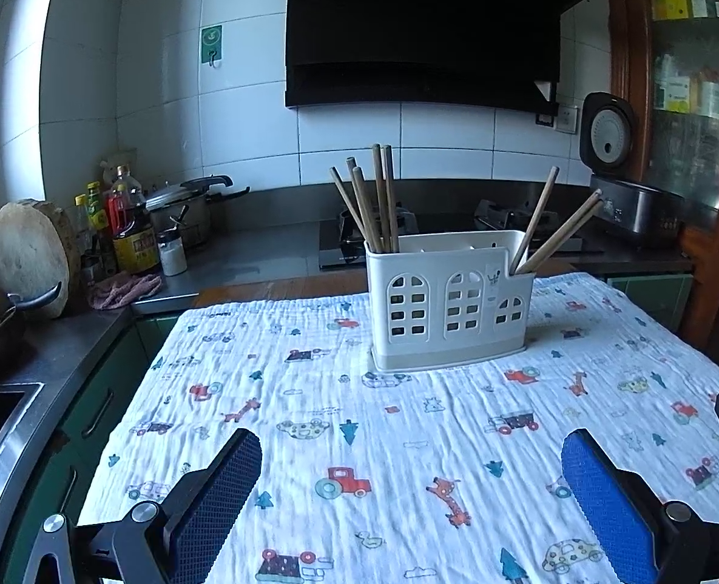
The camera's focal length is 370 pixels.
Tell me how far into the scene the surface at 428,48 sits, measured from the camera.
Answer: Maybe 37.9 inches.
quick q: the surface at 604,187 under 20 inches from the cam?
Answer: no
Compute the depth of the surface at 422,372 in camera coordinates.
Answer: Estimated at 16.7 inches.
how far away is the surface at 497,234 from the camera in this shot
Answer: The depth is 17.3 inches.
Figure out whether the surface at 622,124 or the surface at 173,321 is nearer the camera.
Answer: Should be the surface at 173,321.
